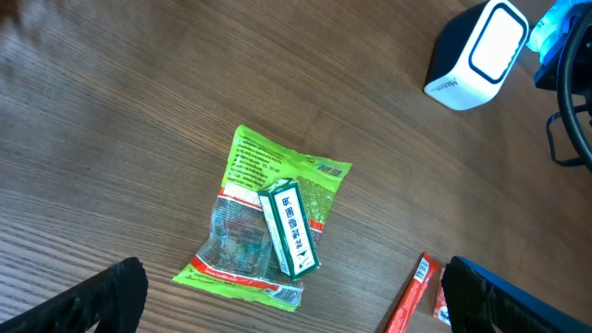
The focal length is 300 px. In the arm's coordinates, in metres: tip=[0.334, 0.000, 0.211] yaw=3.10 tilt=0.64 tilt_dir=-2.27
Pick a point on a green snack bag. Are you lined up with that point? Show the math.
Green snack bag: at (233, 268)
Going straight down, the gripper lands at: (201, 206)
Gap right in the picture ~ 0.025 m
Gap up in the picture ~ -0.055 m
Picture right, in the arm's axes = (cos(yaw), sin(yaw)) = (cos(3.10), sin(3.10)) = (-0.999, 0.042)
Picture up, in the arm's axes = (-sin(yaw), cos(yaw)) = (-0.042, -0.999)
Move = gap right * picture right + gap up * picture up = 0.025 * (-0.999, 0.042) + (-0.055) * (-0.042, -0.999) = (-0.023, 0.056) m
New position = tip + move = (0.334, 0.000) + (-0.023, 0.056) = (0.311, 0.056) m
Distance to move = sqrt((-0.023)**2 + 0.056**2) = 0.061 m
Lined up (within 0.02 m)? 0.061 >= 0.02, so no
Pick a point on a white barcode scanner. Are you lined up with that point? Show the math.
White barcode scanner: at (482, 40)
Going straight down, the gripper lands at: (201, 206)
Gap right in the picture ~ 0.322 m
Gap up in the picture ~ 0.206 m
Picture right, in the arm's axes = (cos(yaw), sin(yaw)) = (cos(3.10), sin(3.10)) = (-0.999, 0.042)
Picture up, in the arm's axes = (-sin(yaw), cos(yaw)) = (-0.042, -0.999)
Move = gap right * picture right + gap up * picture up = 0.322 * (-0.999, 0.042) + 0.206 * (-0.042, -0.999) = (-0.330, -0.192) m
New position = tip + move = (0.334, 0.000) + (-0.330, -0.192) = (0.004, -0.192) m
Distance to move = sqrt((-0.330)**2 + (-0.192)**2) = 0.382 m
Lined up (within 0.02 m)? 0.382 >= 0.02, so no
